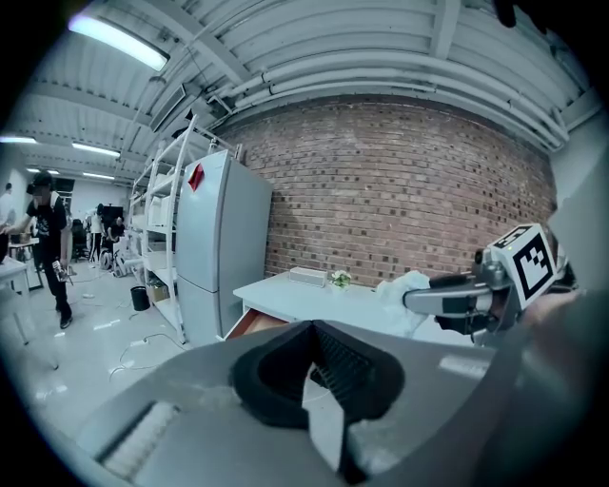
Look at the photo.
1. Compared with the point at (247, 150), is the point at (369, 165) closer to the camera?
yes
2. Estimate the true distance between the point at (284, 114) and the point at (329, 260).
1.564 metres
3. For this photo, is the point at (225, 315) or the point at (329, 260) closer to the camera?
the point at (225, 315)
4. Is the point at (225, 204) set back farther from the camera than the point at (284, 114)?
no
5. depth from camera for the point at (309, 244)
1.151 metres
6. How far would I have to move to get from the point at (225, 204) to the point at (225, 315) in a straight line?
0.723 metres
